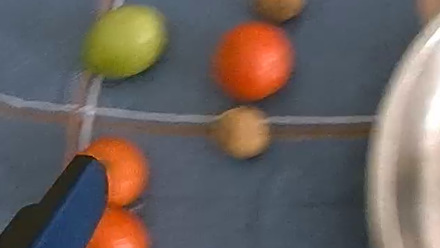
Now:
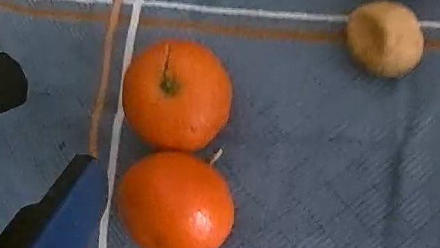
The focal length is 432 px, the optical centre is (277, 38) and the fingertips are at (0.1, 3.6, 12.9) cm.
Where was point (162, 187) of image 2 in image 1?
[102, 225]
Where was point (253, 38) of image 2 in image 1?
[162, 133]
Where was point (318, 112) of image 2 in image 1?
[203, 181]
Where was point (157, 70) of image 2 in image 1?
[101, 153]
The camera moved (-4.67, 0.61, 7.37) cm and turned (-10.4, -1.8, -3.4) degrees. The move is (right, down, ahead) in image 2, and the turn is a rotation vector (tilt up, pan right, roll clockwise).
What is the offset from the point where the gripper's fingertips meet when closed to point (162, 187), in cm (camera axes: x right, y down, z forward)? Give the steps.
Same point in image 1: (102, 225)
Lens distortion: too large to triangulate
Estimated depth ~ 11.2 cm
Right of the camera ~ -3.2 cm
Down from the camera ~ 4.1 cm
Offset = (right, down, depth) - fingertips = (-3.2, 4.1, 11.2) - (0.1, 3.6, 12.9) = (-3.3, 0.5, -1.7) cm
Between the fingers? maybe
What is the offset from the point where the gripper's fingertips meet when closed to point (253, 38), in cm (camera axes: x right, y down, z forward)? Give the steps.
Same point in image 1: (162, 133)
Lens distortion: too large to triangulate
Estimated depth ~ 15.2 cm
Right of the camera = (x - centre x) * depth / focal length = (253 - 277) * 15.2 / 432 = -0.8 cm
Down from the camera = (y - centre y) * depth / focal length = (38 - 38) * 15.2 / 432 = 0.0 cm
Offset = (right, down, depth) - fingertips = (-0.8, 0.0, 15.2) - (0.1, 3.6, 12.9) = (-0.9, -3.6, 2.3) cm
Between the fingers? no
